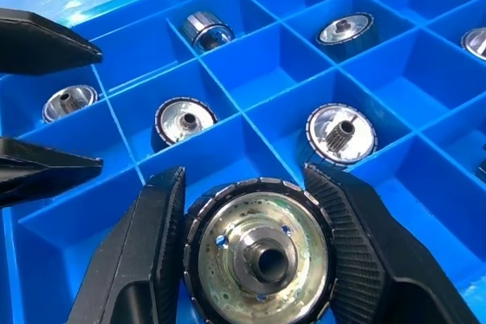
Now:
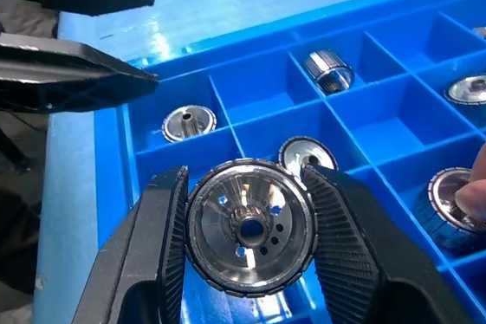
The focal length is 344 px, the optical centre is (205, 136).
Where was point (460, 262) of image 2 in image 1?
hidden
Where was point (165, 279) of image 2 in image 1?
on the gripper
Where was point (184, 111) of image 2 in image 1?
[62, 92]
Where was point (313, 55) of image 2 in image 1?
[190, 18]
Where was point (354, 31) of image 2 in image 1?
out of view
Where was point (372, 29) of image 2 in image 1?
out of view
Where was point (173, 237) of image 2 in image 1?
on the gripper
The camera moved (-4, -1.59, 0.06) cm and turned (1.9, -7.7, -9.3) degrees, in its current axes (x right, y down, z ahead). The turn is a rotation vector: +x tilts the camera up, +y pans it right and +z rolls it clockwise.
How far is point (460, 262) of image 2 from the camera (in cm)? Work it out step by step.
Same point in image 1: hidden, so can't triangulate
Depth by eye ≈ 13.4 cm
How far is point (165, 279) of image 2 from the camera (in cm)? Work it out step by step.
Same point in image 1: it moves with the camera, so can't triangulate
Depth by eye ≈ 6.1 cm
